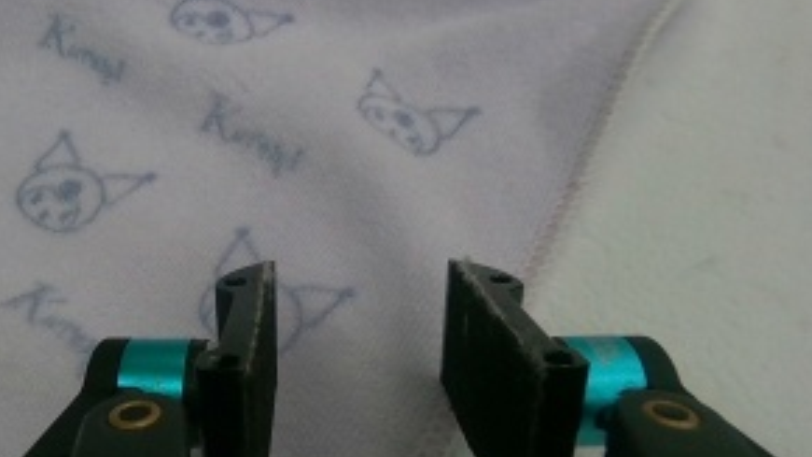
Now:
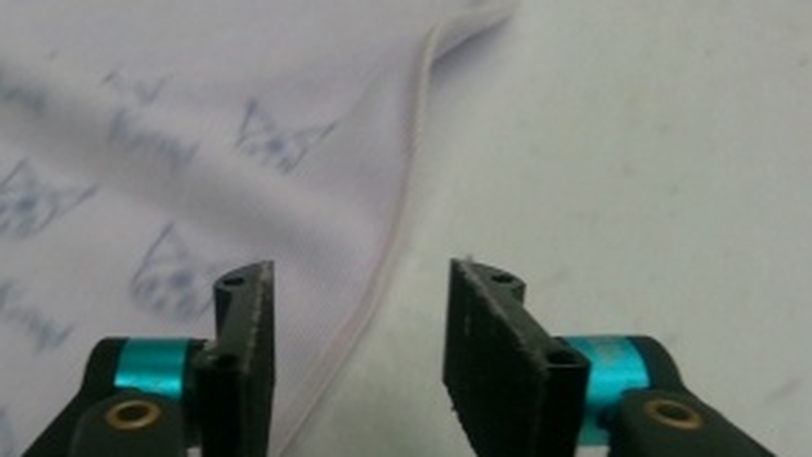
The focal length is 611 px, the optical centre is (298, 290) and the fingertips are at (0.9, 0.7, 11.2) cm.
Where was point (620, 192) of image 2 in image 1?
[772, 166]
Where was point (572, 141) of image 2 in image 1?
[716, 109]
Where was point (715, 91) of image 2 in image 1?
out of view
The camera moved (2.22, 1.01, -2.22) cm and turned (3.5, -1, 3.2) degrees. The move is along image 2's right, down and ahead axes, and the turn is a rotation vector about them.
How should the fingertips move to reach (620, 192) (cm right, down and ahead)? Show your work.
In image 1: (772, 166)
Lens distortion: small
Corrected for the turn = (772, 166) rotated by (-3.5, 1, -3.2) degrees = (777, 177)
Parallax in x = 777 − 620 = 157 px
Pixels from centre = 777 − 298 = 479 px
Depth = (focal length × move right − pixels from centre × move ahead) ÷ parallax = (611 × 2.22 − 479 × (-2.22)) ÷ 157 = (1356.42 − (-1063.38)) ÷ 157 = 2419.8 ÷ 157 = 15.4 cm
Right of the camera = (x − centre x) × depth ÷ focal length = (620 − 298) × 15.4 ÷ 611 = 8.1 cm
Down from the camera = (y − centre y) × depth ÷ focal length = (192 − 290) × 15.4 ÷ 611 = -2.5 cm
From the fingertips = (right, down, depth) − fingertips = (8.1, -2.5, 15.4) − (0.9, 0.7, 11.2) = (7.2, -3.2, 4.2) cm
Is that point where the fingertips would close? no
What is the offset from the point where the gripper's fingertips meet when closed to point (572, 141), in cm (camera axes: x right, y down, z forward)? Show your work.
In image 1: (716, 109)
Lens distortion: small
Corrected for the turn = (716, 109) rotated by (-3.5, 1, -3.2) degrees = (715, 124)
Parallax in x = 715 − 572 = 143 px
Pixels from centre = 715 − 298 = 417 px
Depth = (focal length × move right − pixels from centre × move ahead) ÷ parallax = (611 × 2.22 − 417 × (-2.22)) ÷ 143 = (1356.42 − (-925.74)) ÷ 143 = 2282.16 ÷ 143 = 16.0 cm
Right of the camera = (x − centre x) × depth ÷ focal length = (572 − 298) × 16.0 ÷ 611 = 7.2 cm
Down from the camera = (y − centre y) × depth ÷ focal length = (141 − 290) × 16.0 ÷ 611 = -3.9 cm
From the fingertips = (right, down, depth) − fingertips = (7.2, -3.9, 16.0) − (0.9, 0.7, 11.2) = (6.3, -4.6, 4.8) cm
Is that point where the fingertips would close? no
